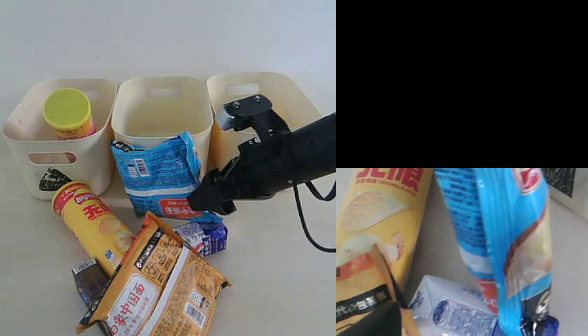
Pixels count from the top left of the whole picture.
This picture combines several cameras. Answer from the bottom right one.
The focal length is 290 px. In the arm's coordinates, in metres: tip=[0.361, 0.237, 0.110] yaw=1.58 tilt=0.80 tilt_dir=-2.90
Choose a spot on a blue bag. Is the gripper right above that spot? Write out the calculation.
Blue bag: at (491, 192)
Where the gripper would land: (517, 335)
Offset right in the picture: about 0.002 m
Offset up in the picture: about 0.044 m
Picture right, in the arm's axes = (cos(yaw), sin(yaw)) = (cos(1.58), sin(1.58)) = (-0.009, 1.000)
Picture up, in the arm's axes = (-sin(yaw), cos(yaw)) = (-1.000, -0.009)
Move = offset right * picture right + offset up * picture up = 0.002 * (-0.009, 1.000) + 0.044 * (-1.000, -0.009) = (-0.044, 0.002) m
Target = tip + move = (0.361, 0.237) + (-0.044, 0.002) = (0.317, 0.239) m
Length of the move = sqrt((-0.044)^2 + 0.002^2) = 0.044 m
Lined up (within 0.02 m)? 0.044 >= 0.02, so no
